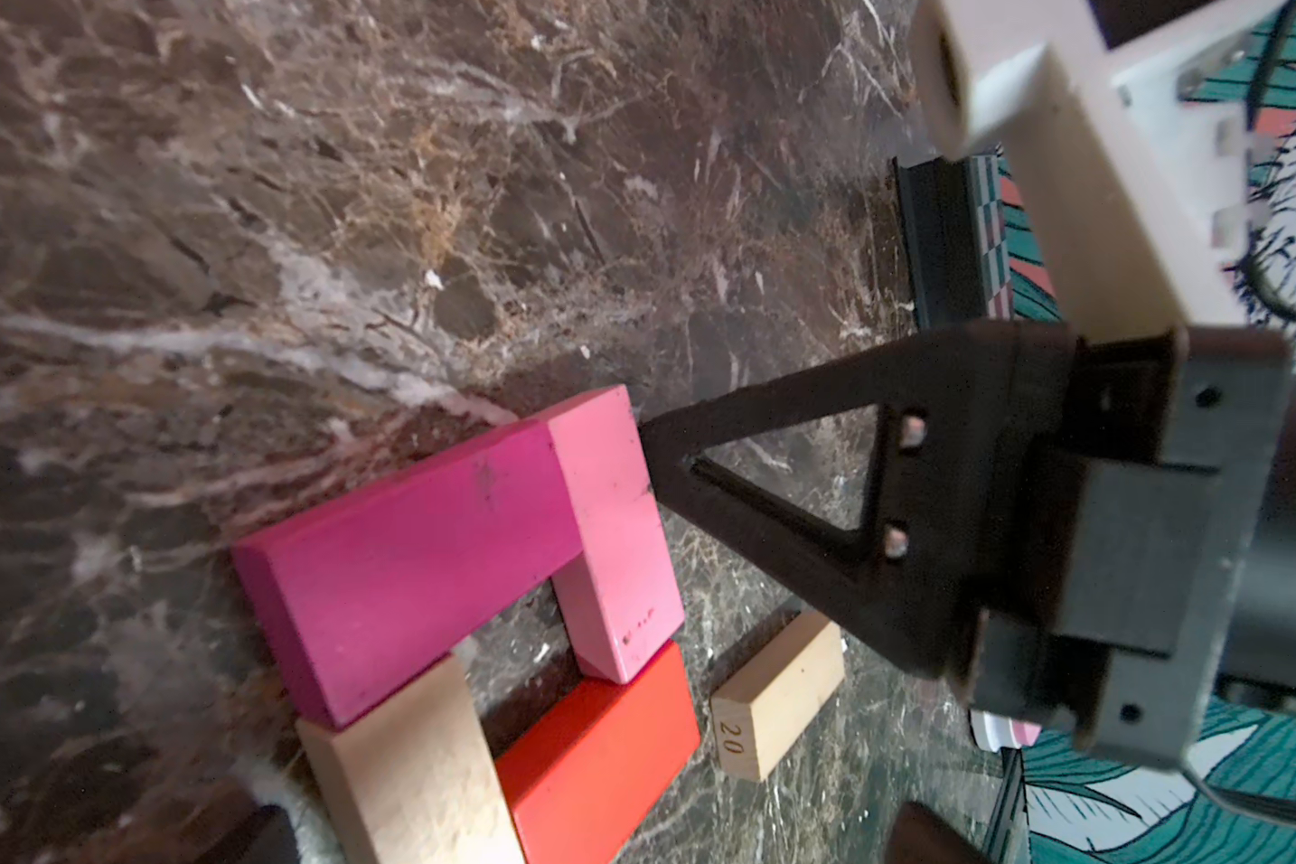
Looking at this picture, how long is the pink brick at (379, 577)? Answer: The estimated length of the pink brick at (379, 577) is 6.1 centimeters.
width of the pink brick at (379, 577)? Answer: The true width of the pink brick at (379, 577) is 3.0 centimeters.
